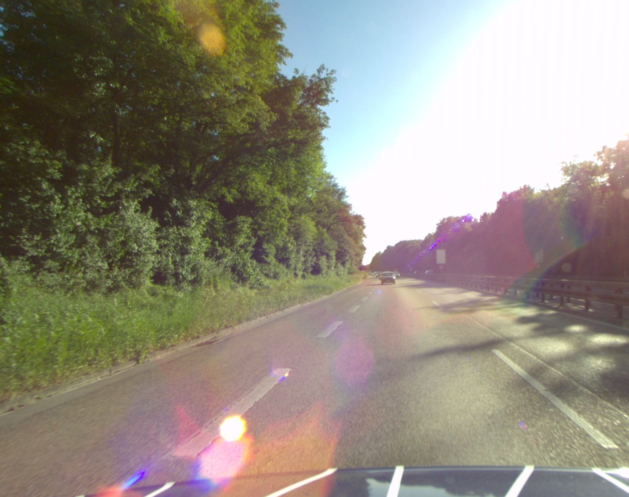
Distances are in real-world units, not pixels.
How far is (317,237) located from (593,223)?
29.5 m

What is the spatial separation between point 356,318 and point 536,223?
1744 inches

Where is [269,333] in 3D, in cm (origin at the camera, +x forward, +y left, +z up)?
(1142, 114, -247)

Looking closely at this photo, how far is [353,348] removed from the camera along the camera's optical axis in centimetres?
834

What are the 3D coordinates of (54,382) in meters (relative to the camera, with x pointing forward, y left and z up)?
(6.49, 3.64, -2.00)

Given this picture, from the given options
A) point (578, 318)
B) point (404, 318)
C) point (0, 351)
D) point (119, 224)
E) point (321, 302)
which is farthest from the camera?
point (321, 302)

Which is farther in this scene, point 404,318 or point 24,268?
point 404,318

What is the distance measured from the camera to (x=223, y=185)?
991 inches

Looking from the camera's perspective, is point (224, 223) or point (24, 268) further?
point (224, 223)

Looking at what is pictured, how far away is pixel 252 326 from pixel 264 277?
12.9 m

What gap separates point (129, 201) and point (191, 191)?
6.77m

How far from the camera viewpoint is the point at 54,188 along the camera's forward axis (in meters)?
14.0

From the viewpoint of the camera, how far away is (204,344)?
413 inches

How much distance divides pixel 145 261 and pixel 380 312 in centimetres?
885

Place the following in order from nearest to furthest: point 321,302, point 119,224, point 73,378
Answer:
point 73,378 → point 119,224 → point 321,302

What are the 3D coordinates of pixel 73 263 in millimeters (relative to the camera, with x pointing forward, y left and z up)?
(12426, 6391, -478)

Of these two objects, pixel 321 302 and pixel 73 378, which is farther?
pixel 321 302

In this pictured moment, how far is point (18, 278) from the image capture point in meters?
11.0

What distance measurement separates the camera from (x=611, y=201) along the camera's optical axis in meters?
30.2

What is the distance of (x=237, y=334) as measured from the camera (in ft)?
39.3

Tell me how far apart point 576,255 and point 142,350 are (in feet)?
166

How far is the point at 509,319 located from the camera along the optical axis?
11.1m

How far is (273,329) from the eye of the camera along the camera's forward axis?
40.2 feet
